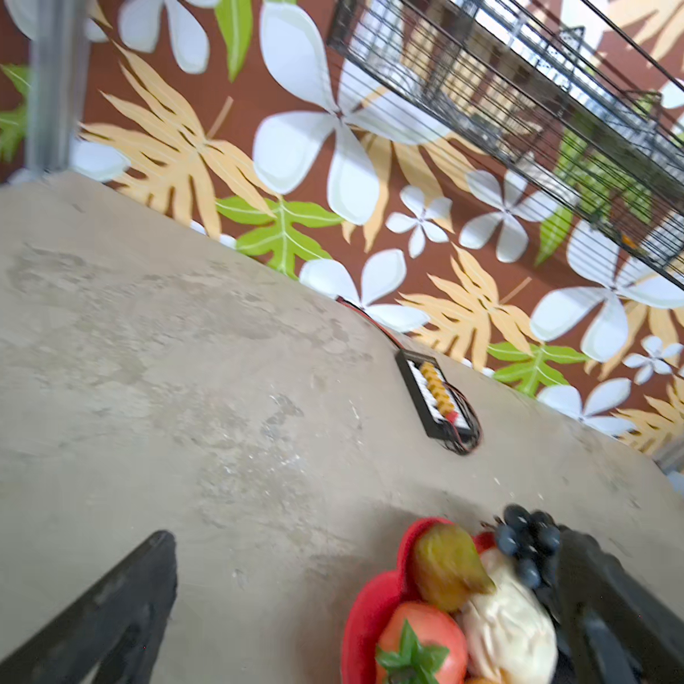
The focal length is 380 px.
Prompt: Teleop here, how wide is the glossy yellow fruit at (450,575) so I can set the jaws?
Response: About 5 centimeters

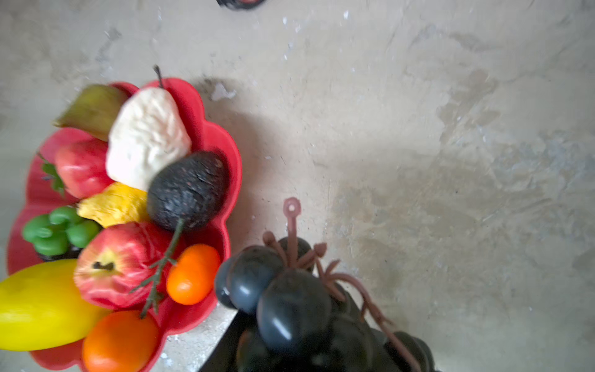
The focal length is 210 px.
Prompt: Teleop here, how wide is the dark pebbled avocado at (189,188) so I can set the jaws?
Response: About 7 centimeters

